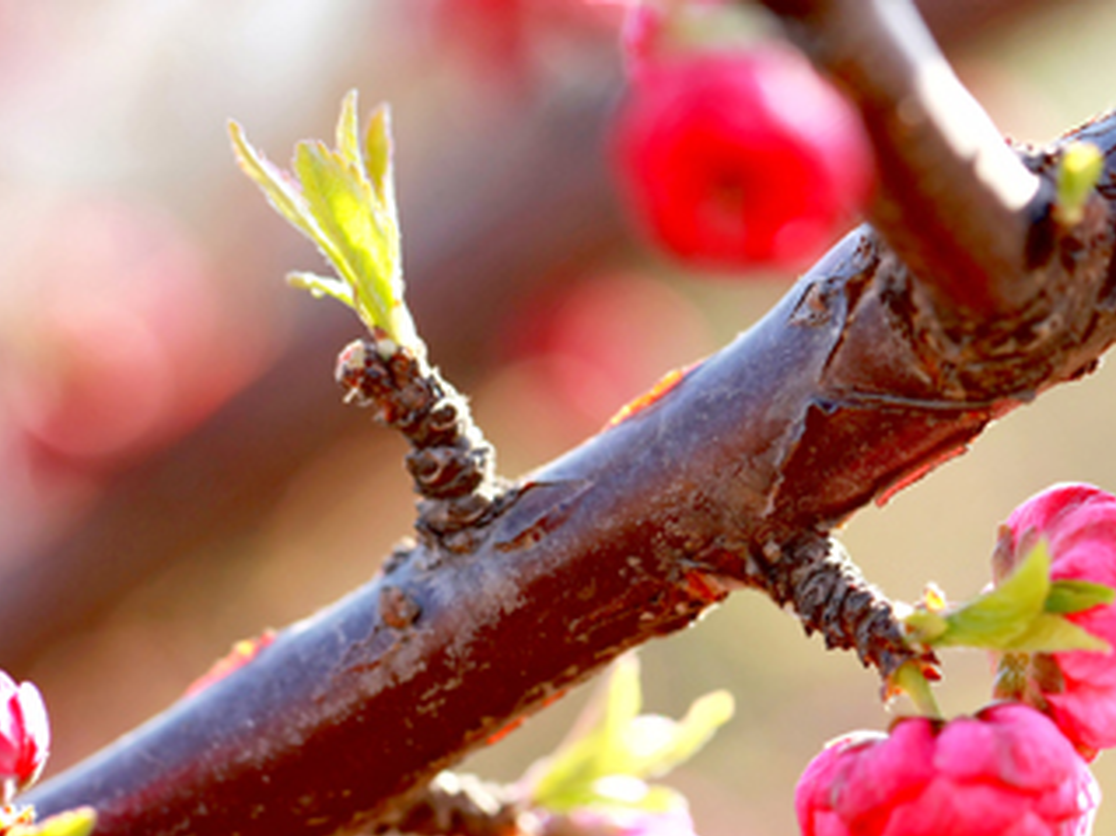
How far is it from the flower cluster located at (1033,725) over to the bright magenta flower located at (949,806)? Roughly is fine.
1 cm
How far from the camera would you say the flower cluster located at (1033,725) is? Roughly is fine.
15 cm
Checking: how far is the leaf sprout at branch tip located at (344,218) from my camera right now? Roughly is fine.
15 cm
